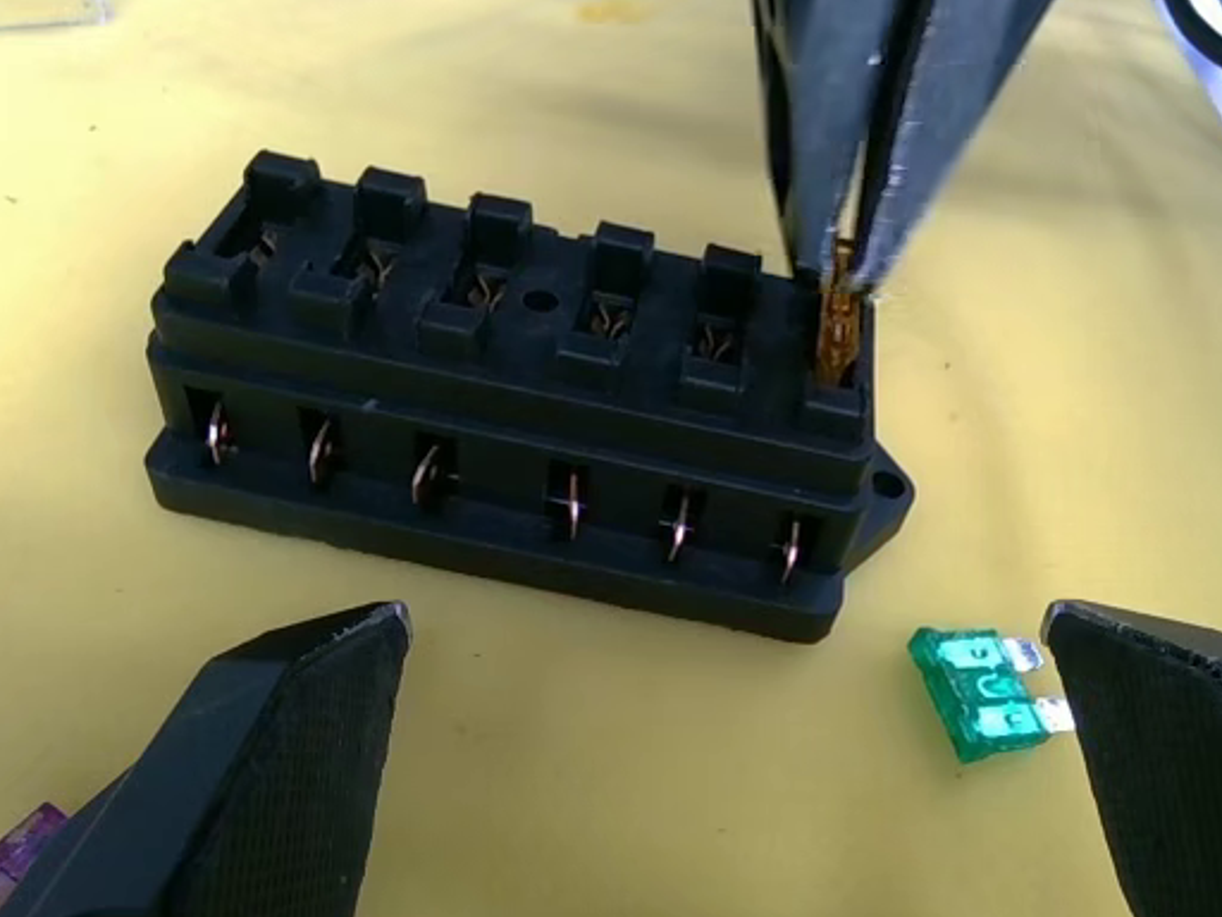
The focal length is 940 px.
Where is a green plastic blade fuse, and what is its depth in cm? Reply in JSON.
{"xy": [970, 667], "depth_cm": 11.9}
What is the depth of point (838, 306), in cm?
10.8
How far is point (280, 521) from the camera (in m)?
0.12
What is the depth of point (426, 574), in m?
0.13
